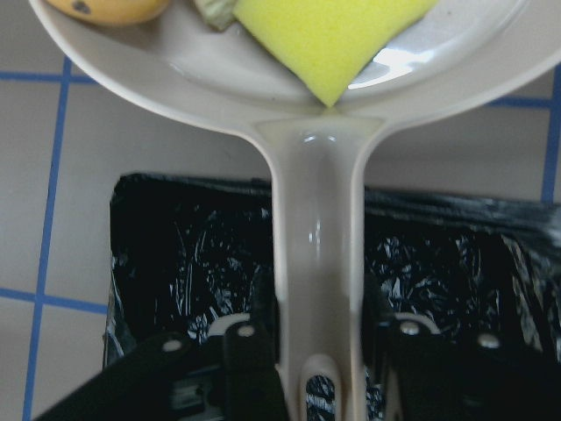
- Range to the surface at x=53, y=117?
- Close to 44 cm.
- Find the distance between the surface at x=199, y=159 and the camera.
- About 41 cm from the camera.
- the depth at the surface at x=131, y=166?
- About 42 cm.
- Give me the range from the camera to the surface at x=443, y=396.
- Approximately 8 cm.
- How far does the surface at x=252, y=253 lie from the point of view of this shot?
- The surface at x=252, y=253 sits about 35 cm away.
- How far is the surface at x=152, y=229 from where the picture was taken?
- The camera is 36 cm from the surface at x=152, y=229.
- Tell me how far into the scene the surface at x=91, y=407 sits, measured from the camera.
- 8 cm.
